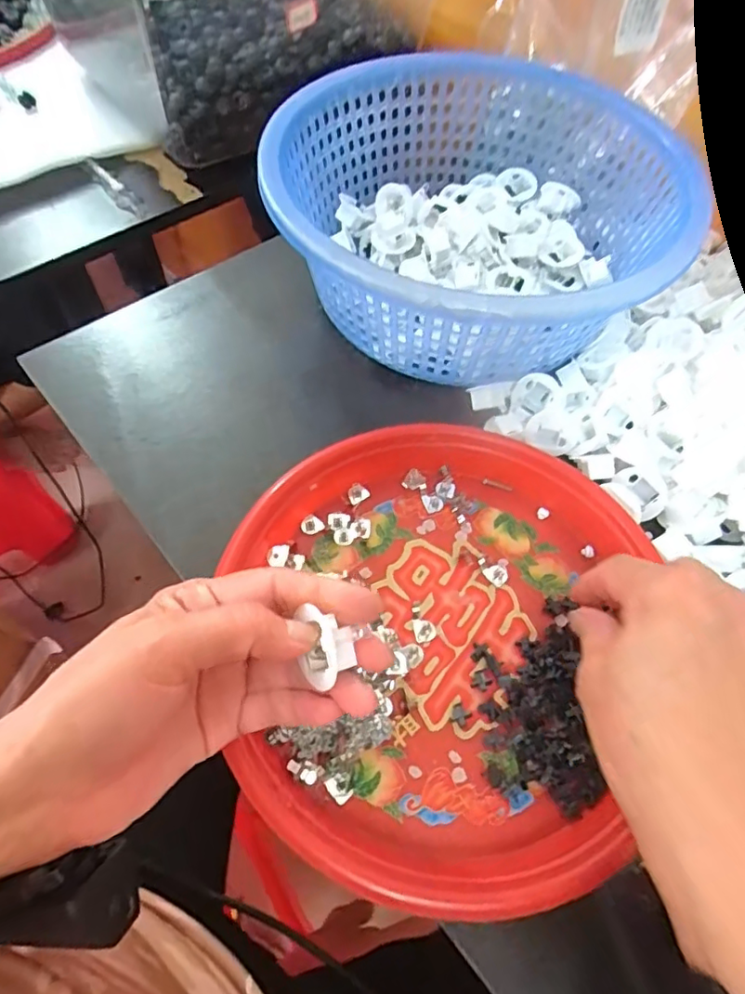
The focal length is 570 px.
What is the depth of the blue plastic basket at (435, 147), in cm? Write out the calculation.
Edges: (262, 201), (713, 201)
Real size ≈ 32.1 cm
Size in the image = 713 - 262 = 451 px
Distance = focal length × real size / size in the image = 570 × 32.1 / 451 = 40.6 cm
